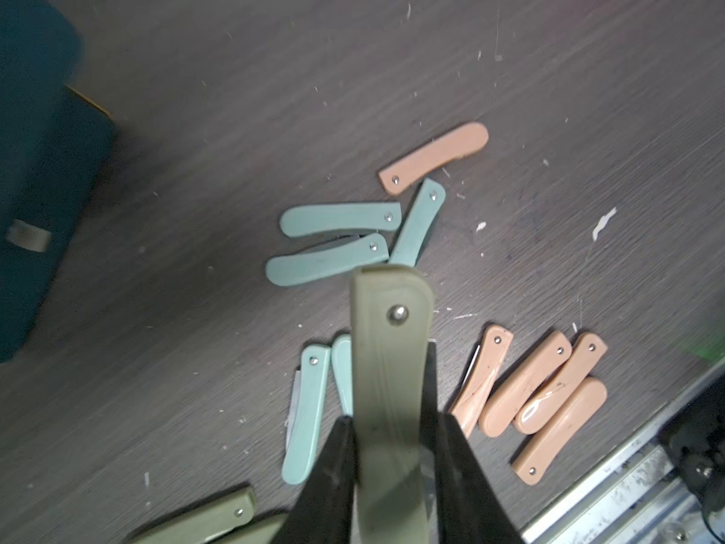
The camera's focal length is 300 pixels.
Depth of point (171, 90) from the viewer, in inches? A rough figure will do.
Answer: 10
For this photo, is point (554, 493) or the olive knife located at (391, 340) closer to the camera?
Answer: olive knife located at (391, 340)
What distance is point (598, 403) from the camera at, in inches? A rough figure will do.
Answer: 9
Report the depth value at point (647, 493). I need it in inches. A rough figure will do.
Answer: 10
